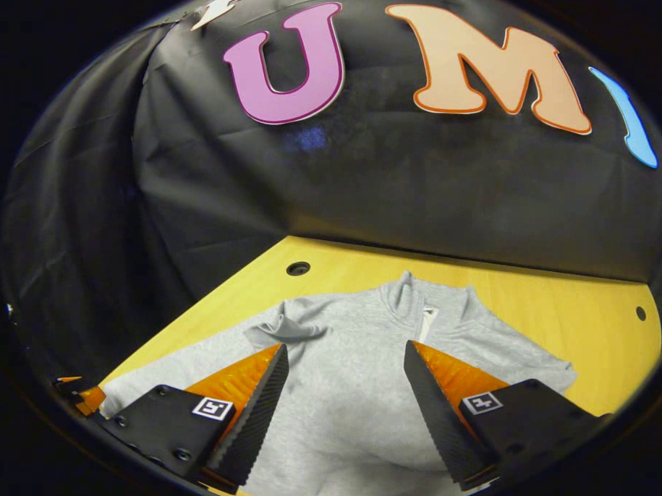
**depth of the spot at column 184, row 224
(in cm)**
60.8 cm

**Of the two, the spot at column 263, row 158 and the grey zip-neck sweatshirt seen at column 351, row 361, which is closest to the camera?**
the grey zip-neck sweatshirt seen at column 351, row 361

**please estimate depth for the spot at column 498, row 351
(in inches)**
8.4 in

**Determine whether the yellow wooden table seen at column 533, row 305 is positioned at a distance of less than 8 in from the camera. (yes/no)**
no

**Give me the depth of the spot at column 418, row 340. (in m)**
0.276 m

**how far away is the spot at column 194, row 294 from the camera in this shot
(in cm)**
75.8 cm

